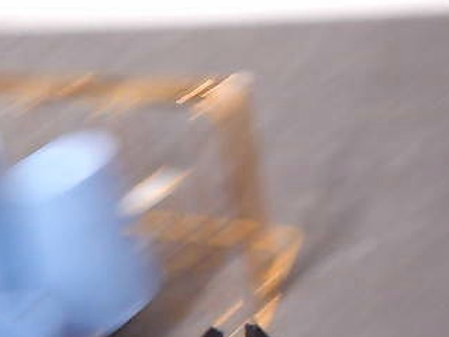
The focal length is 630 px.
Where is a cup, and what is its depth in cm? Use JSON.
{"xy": [76, 251], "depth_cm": 34.6}
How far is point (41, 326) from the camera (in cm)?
35.8
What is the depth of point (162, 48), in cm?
71.5
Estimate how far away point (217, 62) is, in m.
0.67
